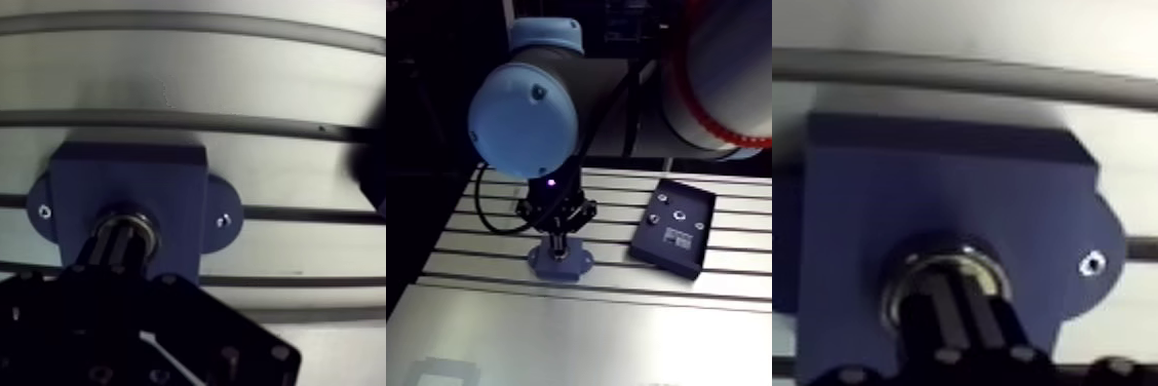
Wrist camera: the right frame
Which is farther from the spot the photo was taken from, the surface at column 1108, row 327 or the surface at column 809, row 95? Return JSON.
Answer:
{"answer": "surface at column 1108, row 327"}
How far away does the housing at pixel column 875, row 192 sit from the point where this was shot? In inches, please. Return JSON.
Answer:
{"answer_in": 7.1}
How far are the surface at column 792, row 178 and the housing at pixel column 875, row 192 from each other? In inches, please. Return JSON.
Answer:
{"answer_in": 1.0}
Work out how far the surface at column 995, row 280 is from the camera's viewpoint. In inches, please. Return JSON.
Answer:
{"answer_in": 7.5}
How far do you reckon the surface at column 995, row 280 is from the surface at column 948, row 236? In inches, please. Return JSON.
Answer:
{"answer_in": 0.7}
